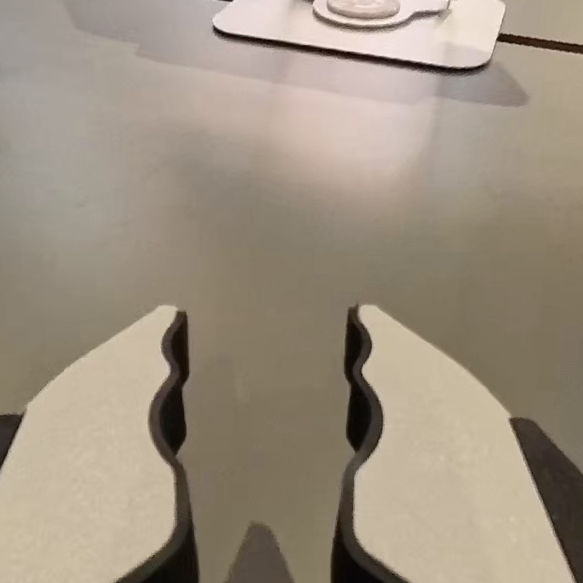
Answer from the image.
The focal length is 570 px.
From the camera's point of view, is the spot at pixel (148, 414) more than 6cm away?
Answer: yes
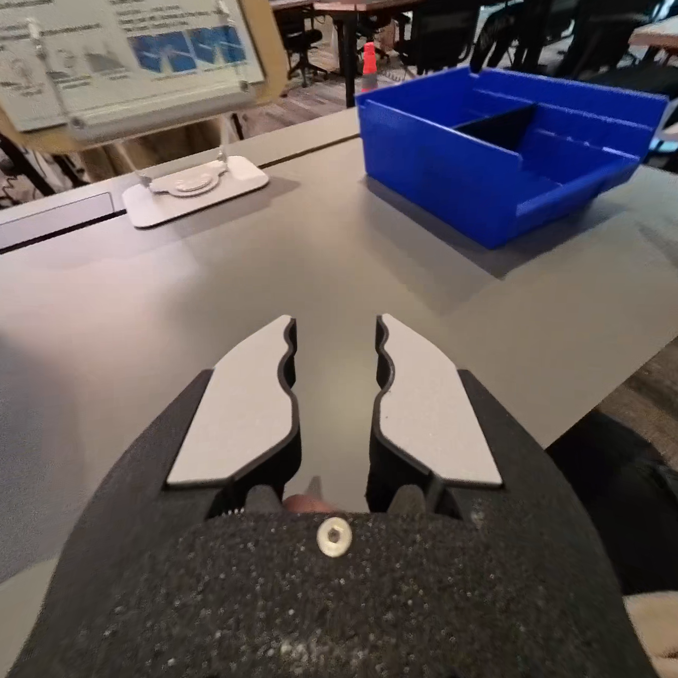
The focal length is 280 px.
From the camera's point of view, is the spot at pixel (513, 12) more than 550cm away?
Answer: no
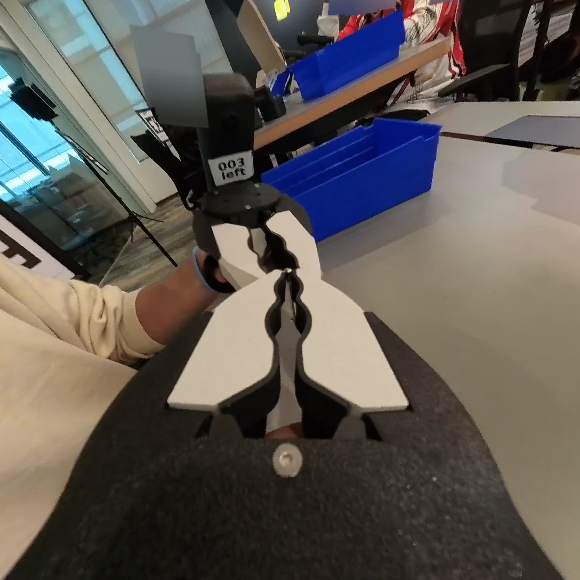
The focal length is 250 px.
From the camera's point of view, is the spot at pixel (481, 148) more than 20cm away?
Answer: yes
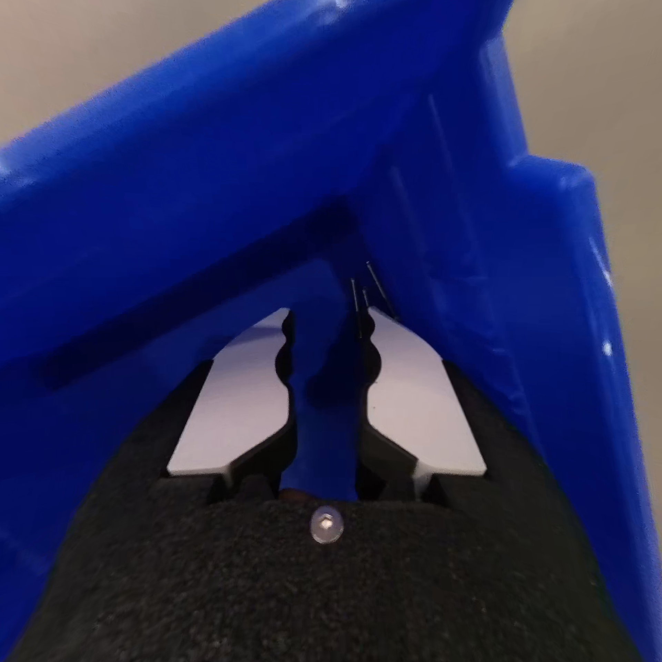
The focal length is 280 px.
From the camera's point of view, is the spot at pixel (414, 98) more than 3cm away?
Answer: yes
